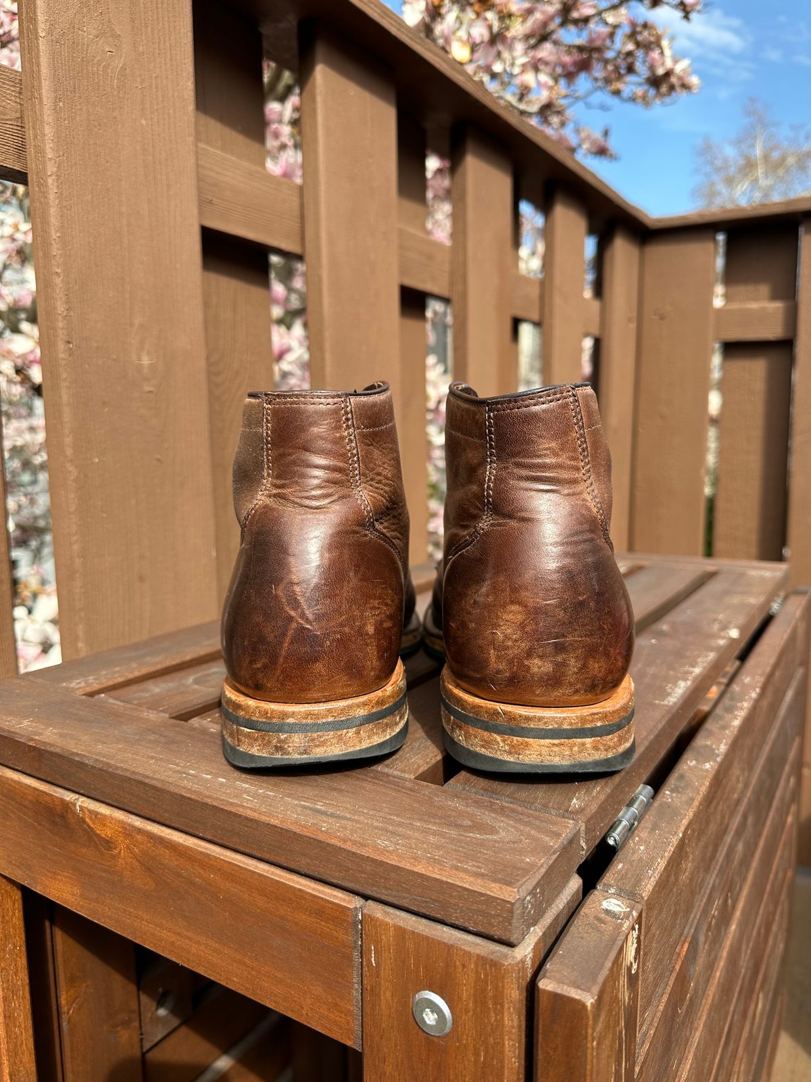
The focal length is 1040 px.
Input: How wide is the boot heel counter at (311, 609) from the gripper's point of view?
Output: 87 mm.
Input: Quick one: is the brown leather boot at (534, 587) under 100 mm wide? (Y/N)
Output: Y.
